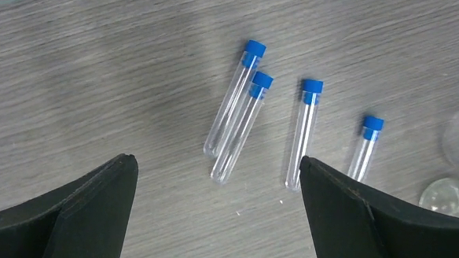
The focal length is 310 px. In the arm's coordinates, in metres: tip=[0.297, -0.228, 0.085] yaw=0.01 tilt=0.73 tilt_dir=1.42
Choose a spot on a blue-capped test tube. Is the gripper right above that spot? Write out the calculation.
Blue-capped test tube: at (312, 87)
Spot straight below the gripper: (204, 136)
Gap right in the picture: about 0.074 m
Gap up in the picture: about 0.034 m
Picture right, in the arm's axes = (cos(yaw), sin(yaw)) = (cos(0.01), sin(0.01)) = (1.000, 0.010)
Picture up, in the arm's axes = (-sin(yaw), cos(yaw)) = (-0.010, 1.000)
Move = gap right * picture right + gap up * picture up = 0.074 * (1.000, 0.010) + 0.034 * (-0.010, 1.000) = (0.074, 0.035) m
Goal = tip + move = (0.297, -0.228) + (0.074, 0.035) = (0.371, -0.193) m
Distance to move = sqrt(0.074^2 + 0.035^2) = 0.082 m
Lined up (within 0.02 m)? 0.082 >= 0.02, so no
